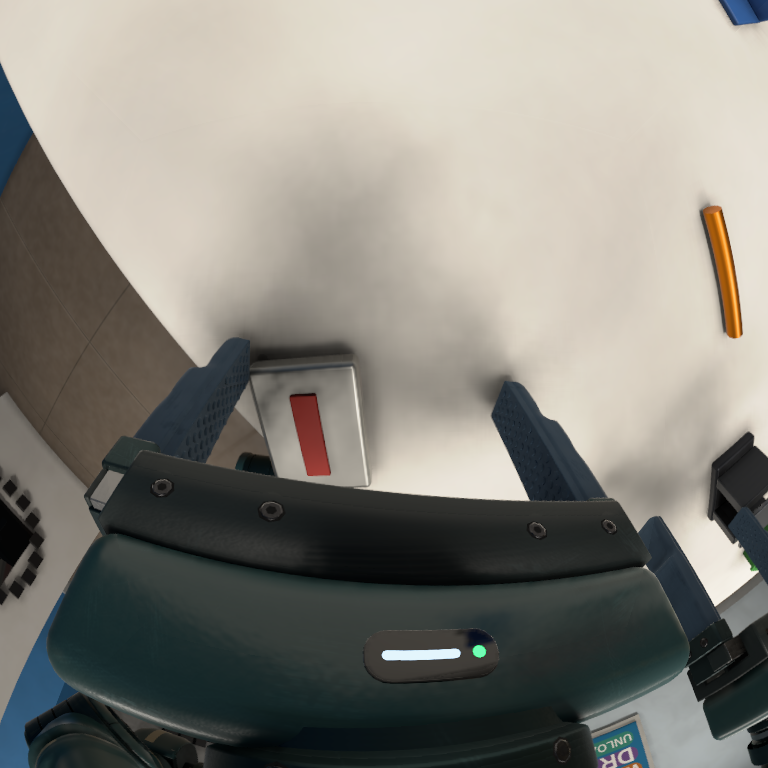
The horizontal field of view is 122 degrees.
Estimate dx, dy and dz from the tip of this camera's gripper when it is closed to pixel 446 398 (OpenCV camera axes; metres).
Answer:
(0.032, 0.009, 0.015)

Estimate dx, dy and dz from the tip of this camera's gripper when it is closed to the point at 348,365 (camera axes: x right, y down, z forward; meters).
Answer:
(-0.012, -0.006, -0.005)

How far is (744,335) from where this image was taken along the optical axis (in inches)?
5.91

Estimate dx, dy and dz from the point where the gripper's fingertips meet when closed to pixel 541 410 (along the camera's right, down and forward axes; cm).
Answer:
(8.3, 1.5, 1.9)

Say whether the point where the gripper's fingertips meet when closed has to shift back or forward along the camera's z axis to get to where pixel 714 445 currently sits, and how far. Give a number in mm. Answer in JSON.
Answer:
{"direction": "forward", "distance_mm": 37}

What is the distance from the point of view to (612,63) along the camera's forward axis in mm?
92

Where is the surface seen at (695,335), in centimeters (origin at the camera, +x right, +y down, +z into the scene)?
(18.0, -2.8, 15.2)

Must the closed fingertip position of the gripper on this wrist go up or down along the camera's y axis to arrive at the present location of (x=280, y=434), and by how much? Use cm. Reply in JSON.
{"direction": "down", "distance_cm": 2.5}

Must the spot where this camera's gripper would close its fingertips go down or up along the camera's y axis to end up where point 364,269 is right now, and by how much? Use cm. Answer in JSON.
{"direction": "up", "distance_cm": 4.5}

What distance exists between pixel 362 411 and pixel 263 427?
0.156 feet

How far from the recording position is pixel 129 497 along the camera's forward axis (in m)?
0.05

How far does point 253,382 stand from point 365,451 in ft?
0.20

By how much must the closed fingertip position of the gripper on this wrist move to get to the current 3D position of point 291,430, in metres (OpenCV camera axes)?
(-0.040, 0.023, 0.008)

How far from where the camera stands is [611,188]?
0.397ft

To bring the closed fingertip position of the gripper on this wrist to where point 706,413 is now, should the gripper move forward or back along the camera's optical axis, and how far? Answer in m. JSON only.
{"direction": "forward", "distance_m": 0.024}

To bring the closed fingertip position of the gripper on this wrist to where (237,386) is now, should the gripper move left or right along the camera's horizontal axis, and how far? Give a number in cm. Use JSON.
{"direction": "left", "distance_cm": 5.4}

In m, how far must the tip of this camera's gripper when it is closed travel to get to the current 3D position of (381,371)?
0.01

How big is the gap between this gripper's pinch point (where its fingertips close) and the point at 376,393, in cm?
1.5

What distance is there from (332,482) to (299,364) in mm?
64

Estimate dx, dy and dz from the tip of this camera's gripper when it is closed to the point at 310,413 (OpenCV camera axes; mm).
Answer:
(-29, 15, 1)
